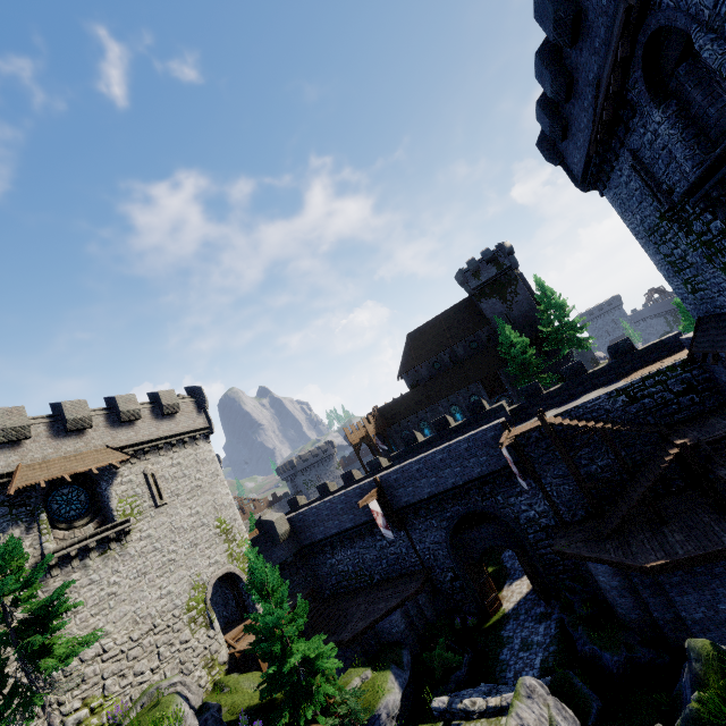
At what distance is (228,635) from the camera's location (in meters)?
23.6

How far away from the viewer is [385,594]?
24.4 meters

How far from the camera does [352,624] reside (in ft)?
74.5

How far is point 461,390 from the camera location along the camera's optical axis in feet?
159

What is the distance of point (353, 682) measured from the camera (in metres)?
17.5

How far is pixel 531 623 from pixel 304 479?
6127 centimetres

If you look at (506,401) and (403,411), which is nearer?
(403,411)

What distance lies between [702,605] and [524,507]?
28.7ft

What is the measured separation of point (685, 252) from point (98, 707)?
3160 cm

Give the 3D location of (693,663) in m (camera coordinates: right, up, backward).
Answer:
(10.46, -9.49, -11.48)

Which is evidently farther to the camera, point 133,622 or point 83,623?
point 133,622

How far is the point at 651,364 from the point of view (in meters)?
21.7

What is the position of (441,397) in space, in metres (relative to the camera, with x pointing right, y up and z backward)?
(10.70, -4.69, -49.25)

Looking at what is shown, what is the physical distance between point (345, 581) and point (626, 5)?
32.9 metres

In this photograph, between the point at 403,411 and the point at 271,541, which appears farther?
the point at 403,411

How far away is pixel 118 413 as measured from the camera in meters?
23.8

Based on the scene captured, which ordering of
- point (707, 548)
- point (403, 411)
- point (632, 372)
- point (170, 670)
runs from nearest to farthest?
point (707, 548) < point (170, 670) < point (632, 372) < point (403, 411)

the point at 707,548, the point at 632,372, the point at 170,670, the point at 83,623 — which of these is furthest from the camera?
the point at 632,372

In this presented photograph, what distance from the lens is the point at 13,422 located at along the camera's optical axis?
1900 centimetres

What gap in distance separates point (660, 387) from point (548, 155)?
45.1ft

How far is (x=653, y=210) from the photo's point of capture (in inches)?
566

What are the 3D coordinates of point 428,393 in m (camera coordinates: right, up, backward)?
(9.16, -4.22, -51.00)

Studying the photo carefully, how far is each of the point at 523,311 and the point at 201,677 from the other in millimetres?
47366
